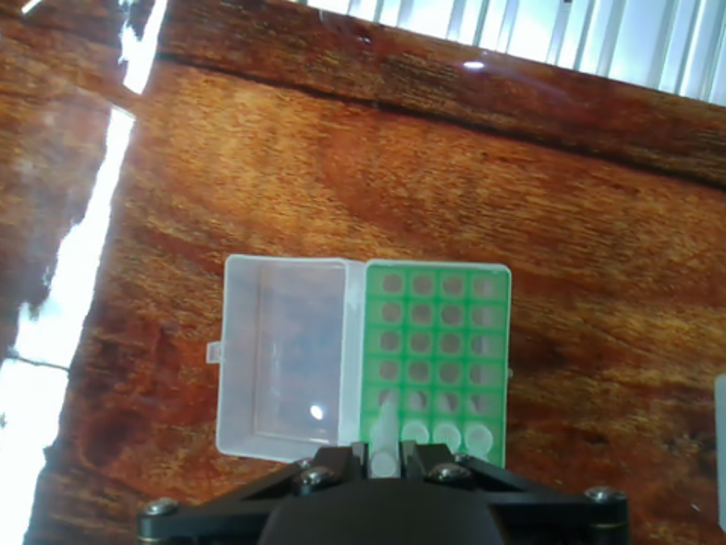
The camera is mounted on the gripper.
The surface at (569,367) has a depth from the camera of 0.522 metres.
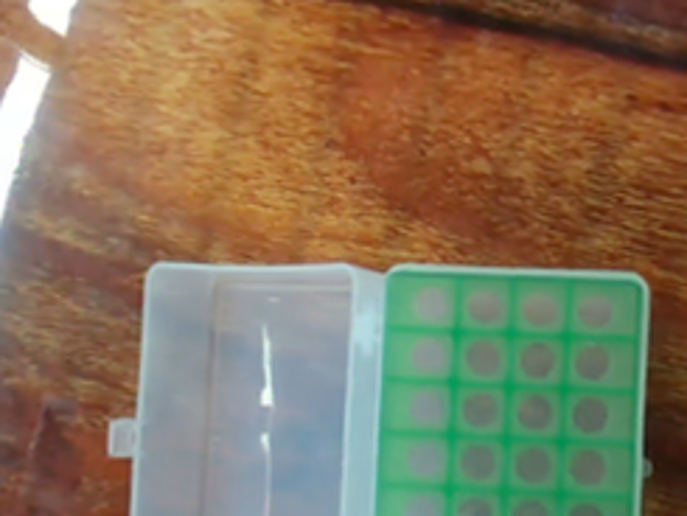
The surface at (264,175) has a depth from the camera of 0.561 metres.
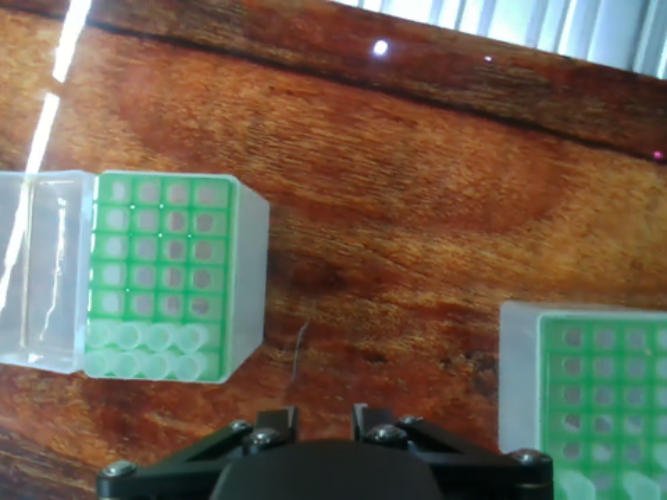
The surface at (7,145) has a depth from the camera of 0.519 metres.
